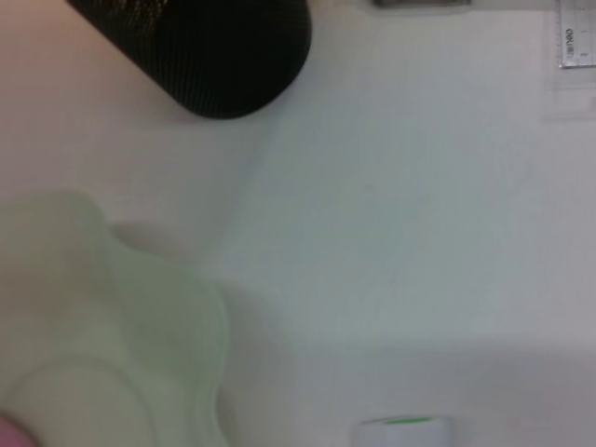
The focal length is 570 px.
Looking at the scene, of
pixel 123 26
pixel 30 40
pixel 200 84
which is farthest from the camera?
pixel 30 40

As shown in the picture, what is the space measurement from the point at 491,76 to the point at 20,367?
0.800 feet

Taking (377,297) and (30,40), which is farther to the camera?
(30,40)

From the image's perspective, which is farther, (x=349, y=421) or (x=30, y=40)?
(x=30, y=40)

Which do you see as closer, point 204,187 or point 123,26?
point 123,26

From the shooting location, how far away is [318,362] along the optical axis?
0.229 m

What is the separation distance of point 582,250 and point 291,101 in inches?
5.31

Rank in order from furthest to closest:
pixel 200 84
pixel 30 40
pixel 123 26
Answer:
pixel 30 40
pixel 200 84
pixel 123 26

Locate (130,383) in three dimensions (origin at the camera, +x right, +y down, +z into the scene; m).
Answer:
(-0.070, 0.068, 0.248)

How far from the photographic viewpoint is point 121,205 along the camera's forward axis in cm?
27.3

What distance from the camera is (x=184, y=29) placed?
0.203 metres

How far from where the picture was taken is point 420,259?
8.90 inches

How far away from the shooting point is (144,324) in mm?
239

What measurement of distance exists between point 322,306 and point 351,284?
0.59 inches

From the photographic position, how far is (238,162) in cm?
26.0

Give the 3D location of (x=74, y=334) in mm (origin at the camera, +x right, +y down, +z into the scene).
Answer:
(-98, 49, 259)

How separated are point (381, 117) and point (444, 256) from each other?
0.216 ft

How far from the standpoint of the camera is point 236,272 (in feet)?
0.814

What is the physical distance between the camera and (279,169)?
25.3 centimetres

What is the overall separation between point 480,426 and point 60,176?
0.733 feet

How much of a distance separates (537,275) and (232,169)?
5.33 inches

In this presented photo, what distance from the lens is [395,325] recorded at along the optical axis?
0.223 meters

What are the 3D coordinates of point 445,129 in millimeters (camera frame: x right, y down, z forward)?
(63, -40, 235)
